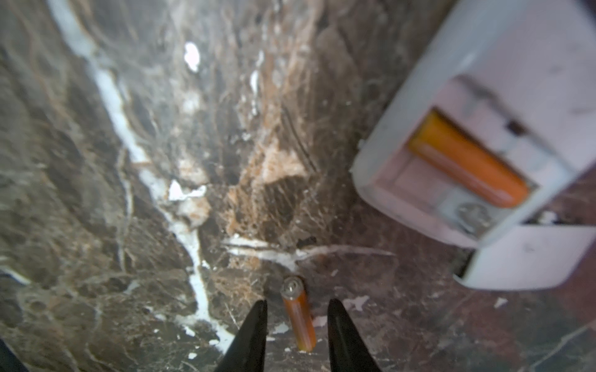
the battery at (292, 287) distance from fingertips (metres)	0.011
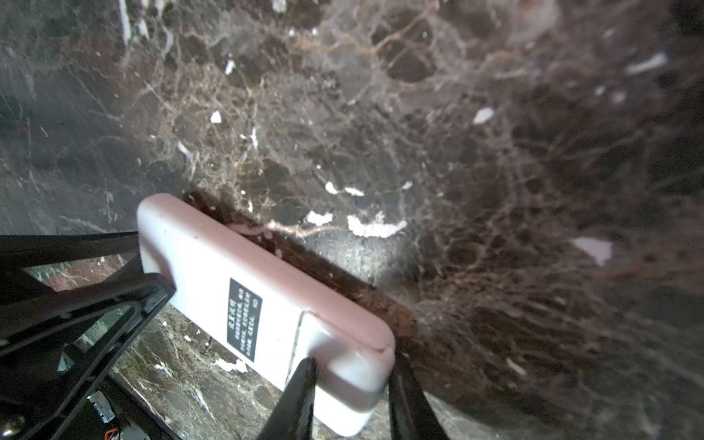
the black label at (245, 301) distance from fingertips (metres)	0.047
